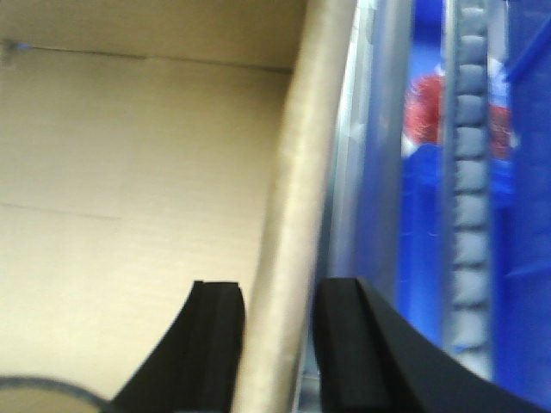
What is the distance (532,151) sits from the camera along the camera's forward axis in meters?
0.355

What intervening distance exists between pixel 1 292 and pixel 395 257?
0.294m

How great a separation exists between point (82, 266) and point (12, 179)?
0.299 ft

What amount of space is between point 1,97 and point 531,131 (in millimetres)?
416

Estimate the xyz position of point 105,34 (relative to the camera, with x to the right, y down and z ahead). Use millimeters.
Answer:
(-121, -113, 306)

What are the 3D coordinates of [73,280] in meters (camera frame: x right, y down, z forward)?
(-0.144, 0.063, 0.307)

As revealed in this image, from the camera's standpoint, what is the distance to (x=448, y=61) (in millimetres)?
465

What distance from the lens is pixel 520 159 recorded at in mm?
376

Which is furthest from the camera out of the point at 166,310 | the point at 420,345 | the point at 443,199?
the point at 443,199

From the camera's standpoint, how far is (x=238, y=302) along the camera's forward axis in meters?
0.103

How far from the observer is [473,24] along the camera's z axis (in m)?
0.471

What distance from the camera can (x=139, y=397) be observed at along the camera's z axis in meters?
0.073

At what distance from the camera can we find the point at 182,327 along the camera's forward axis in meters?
0.095

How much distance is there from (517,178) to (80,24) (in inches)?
14.81

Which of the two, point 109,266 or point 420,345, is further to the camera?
point 109,266

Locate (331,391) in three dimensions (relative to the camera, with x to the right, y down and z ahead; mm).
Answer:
(11, 39, 85)

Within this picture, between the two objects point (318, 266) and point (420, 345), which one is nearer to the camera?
point (420, 345)

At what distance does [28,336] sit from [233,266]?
156 millimetres

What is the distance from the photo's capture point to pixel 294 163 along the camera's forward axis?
110 millimetres

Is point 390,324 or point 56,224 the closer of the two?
point 390,324

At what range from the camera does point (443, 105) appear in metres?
0.456

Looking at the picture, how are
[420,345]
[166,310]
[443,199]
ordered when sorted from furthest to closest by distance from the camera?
[443,199]
[166,310]
[420,345]

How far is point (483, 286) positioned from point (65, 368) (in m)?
0.341
